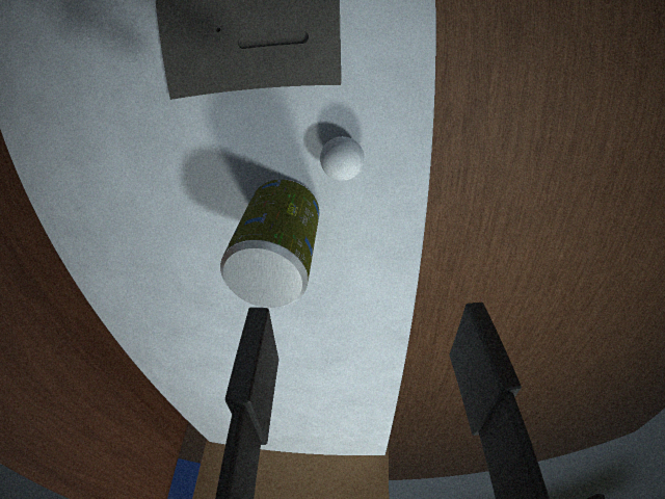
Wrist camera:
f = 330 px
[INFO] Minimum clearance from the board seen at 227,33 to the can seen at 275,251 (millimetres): 94 mm
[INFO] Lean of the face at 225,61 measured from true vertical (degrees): 90 degrees
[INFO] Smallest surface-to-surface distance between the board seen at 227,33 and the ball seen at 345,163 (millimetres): 46 mm
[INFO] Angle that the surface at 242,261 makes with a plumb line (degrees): 90 degrees
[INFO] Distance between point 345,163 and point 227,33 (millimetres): 152 mm
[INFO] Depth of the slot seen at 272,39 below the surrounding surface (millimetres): 5 mm
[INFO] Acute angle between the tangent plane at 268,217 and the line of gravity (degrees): 0 degrees
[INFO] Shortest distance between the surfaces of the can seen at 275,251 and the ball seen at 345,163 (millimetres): 33 mm
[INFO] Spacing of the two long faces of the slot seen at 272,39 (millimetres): 11 mm
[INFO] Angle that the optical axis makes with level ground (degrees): 51 degrees
